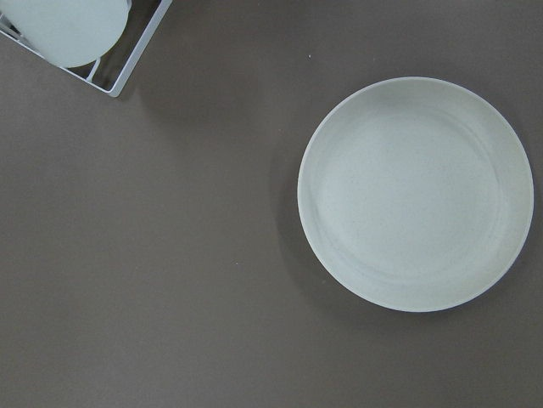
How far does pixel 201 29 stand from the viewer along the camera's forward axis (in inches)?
14.83

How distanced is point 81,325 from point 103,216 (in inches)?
4.06

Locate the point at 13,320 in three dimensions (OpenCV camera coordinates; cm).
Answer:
(-24.3, 10.8, 37.0)

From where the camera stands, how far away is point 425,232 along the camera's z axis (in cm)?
35.7

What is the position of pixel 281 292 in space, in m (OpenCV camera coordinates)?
(0.009, 0.079, 0.362)

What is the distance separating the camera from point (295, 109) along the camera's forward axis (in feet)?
1.215

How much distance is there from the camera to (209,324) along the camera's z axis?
0.363 metres

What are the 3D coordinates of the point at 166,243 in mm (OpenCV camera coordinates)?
(-98, 35, 368)

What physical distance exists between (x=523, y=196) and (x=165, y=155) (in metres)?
0.325

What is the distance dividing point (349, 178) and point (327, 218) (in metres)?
0.043

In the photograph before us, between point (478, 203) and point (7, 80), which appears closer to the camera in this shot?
point (478, 203)

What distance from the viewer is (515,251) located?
34.1 centimetres

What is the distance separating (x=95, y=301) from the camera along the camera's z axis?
0.368 metres

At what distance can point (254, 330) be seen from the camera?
361mm

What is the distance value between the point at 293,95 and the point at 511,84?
202mm

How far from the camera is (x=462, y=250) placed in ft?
1.165

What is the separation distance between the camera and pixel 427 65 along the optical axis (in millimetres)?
367

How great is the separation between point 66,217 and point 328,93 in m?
0.273

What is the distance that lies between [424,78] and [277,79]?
0.132 meters

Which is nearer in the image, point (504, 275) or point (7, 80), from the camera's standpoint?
point (504, 275)

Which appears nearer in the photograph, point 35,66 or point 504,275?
point 504,275
